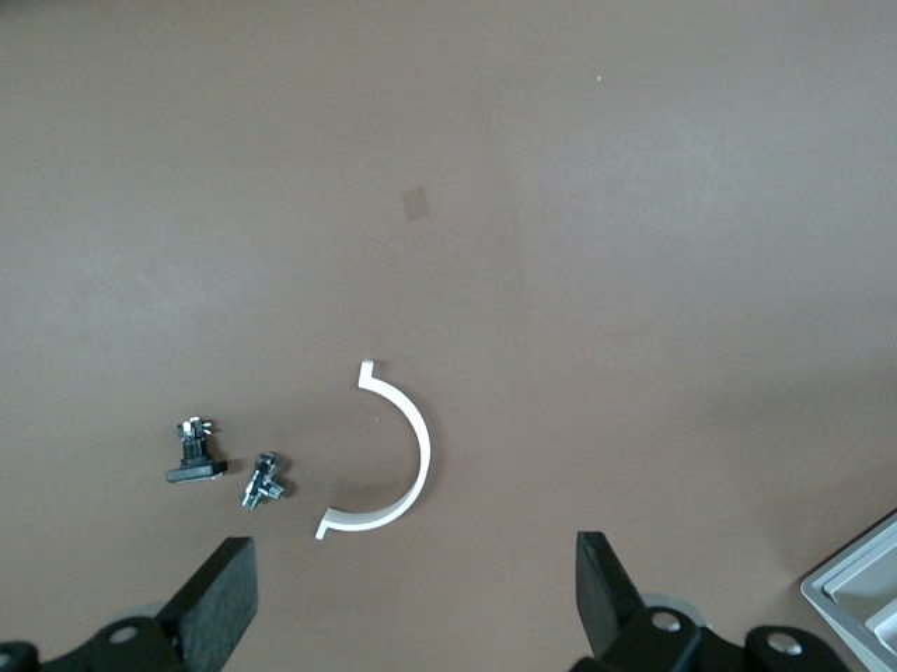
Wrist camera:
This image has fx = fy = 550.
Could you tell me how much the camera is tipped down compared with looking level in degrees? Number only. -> 84
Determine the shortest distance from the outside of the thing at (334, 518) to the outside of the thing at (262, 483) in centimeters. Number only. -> 5
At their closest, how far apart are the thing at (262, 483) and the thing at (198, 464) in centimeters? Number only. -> 3
